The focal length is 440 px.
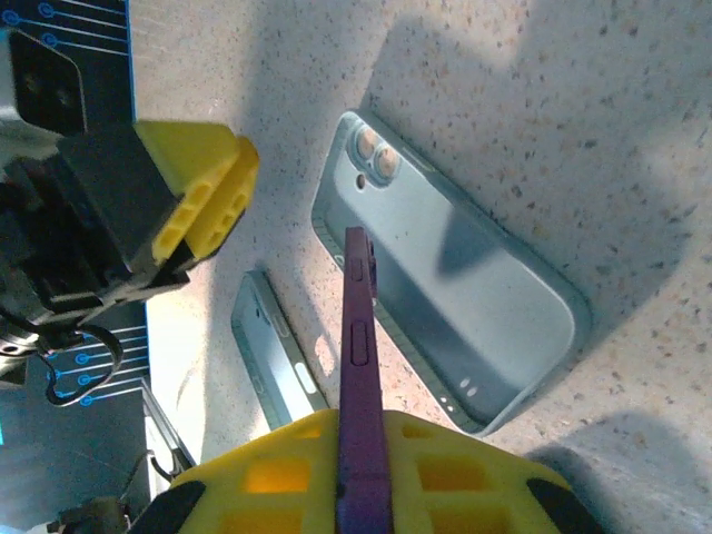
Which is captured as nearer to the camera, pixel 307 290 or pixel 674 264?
pixel 674 264

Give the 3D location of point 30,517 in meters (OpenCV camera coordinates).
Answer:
(-0.526, 0.397, 0.695)

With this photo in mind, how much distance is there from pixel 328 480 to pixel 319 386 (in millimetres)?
217

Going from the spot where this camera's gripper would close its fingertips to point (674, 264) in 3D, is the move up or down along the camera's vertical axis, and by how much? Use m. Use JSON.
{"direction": "up", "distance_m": 0.037}

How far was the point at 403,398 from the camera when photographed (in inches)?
8.43

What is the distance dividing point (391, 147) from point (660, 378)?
5.41 inches

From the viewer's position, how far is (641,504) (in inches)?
5.18

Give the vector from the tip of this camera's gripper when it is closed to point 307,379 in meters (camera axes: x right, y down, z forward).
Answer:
(-0.033, 0.034, 0.184)

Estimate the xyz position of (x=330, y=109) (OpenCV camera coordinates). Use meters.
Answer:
(-0.015, -0.089, 0.239)

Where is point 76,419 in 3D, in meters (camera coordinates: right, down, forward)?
(-0.466, 0.246, 0.713)

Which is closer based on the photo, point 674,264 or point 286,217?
point 674,264

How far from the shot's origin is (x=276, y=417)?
0.33 meters

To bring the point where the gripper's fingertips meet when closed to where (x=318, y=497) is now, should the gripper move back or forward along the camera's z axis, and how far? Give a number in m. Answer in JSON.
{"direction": "back", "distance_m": 0.032}

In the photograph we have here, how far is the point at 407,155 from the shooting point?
194 mm

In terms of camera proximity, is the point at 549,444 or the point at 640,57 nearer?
the point at 640,57

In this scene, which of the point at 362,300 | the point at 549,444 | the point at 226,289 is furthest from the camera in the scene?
the point at 226,289

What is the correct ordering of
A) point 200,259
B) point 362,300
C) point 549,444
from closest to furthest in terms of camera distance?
1. point 362,300
2. point 549,444
3. point 200,259

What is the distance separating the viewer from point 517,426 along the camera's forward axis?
16.4cm

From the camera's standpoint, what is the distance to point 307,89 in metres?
0.26

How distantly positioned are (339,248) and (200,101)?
251mm

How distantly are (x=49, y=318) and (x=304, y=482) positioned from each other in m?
0.15

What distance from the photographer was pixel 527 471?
6.6 centimetres

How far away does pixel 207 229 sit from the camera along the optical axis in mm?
218

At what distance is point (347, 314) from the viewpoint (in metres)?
0.11

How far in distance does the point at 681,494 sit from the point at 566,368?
0.145ft

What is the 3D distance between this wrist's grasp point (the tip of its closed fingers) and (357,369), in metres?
0.01

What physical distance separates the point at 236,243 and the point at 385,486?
32.1 cm
